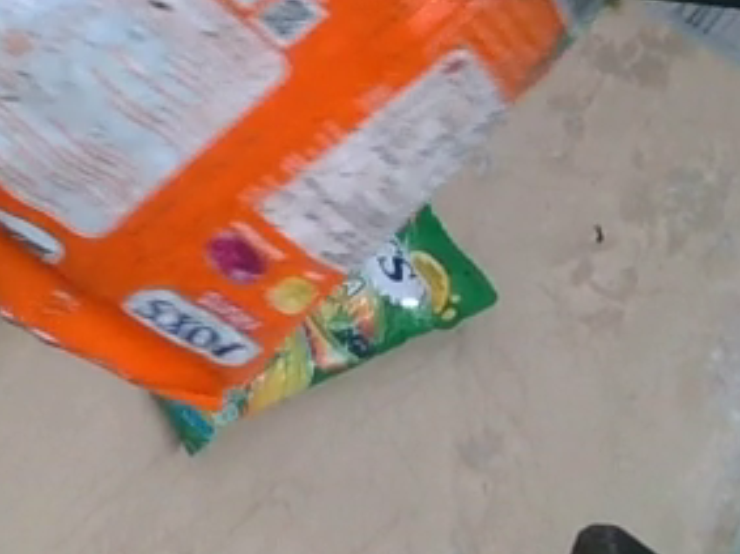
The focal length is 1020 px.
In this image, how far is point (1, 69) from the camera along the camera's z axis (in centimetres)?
19.9

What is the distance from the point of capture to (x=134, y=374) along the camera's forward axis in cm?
25.7

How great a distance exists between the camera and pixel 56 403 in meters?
0.437

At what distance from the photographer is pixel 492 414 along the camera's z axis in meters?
0.496

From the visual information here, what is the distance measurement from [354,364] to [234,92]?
266 millimetres

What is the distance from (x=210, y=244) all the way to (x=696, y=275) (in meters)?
0.391

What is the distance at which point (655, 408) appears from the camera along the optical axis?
523mm

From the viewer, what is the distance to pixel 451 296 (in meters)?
0.496

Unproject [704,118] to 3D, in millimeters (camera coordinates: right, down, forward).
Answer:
(196, -94, 624)

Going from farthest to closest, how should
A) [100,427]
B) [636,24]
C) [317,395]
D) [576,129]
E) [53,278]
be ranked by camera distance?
[636,24]
[576,129]
[317,395]
[100,427]
[53,278]

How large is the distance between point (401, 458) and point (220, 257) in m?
0.251

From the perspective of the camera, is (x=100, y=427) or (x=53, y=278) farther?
(x=100, y=427)

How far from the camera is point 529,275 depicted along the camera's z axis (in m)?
0.537

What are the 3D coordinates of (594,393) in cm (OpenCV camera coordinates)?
(10.8, 5.6, 51.7)

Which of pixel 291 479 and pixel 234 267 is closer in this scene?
pixel 234 267

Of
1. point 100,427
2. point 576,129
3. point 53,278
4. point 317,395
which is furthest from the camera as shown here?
point 576,129

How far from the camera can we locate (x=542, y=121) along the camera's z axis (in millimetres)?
588

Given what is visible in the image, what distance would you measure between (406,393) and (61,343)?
26.5 cm

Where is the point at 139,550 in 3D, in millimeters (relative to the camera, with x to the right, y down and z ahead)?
(-96, 113, 420)

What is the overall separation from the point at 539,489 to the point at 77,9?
353 mm

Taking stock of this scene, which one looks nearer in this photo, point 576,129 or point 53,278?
point 53,278

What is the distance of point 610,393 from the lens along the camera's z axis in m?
0.520

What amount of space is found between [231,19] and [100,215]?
54 millimetres
